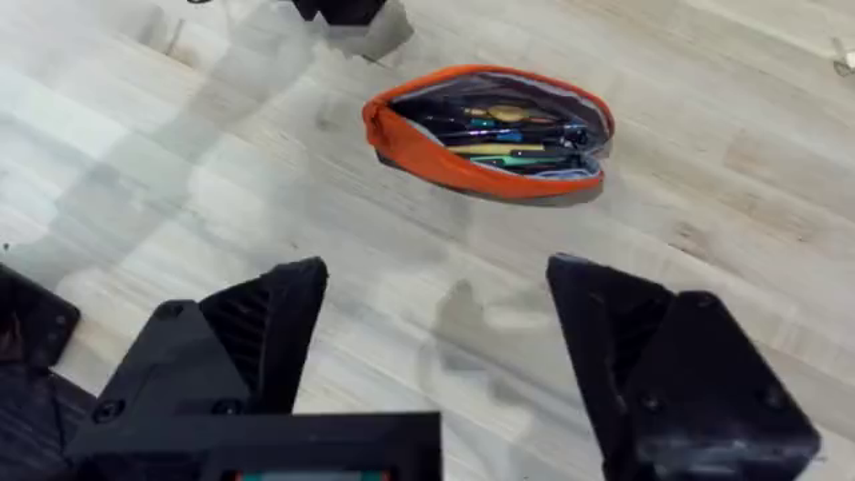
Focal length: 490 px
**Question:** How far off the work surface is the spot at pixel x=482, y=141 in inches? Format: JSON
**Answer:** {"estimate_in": 1.5}

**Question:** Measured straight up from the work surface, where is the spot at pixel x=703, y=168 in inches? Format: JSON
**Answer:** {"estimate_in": 0.0}

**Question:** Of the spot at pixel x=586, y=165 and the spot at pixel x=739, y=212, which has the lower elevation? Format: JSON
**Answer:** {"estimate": "spot at pixel x=739, y=212"}

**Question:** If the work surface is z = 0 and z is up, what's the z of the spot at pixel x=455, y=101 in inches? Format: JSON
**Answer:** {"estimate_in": 1.6}

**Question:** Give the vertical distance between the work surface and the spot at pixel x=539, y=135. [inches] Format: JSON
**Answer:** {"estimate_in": 1.7}

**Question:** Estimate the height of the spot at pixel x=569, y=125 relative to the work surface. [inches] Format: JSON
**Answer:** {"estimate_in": 2.1}

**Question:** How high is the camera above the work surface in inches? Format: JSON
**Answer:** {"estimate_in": 19.2}

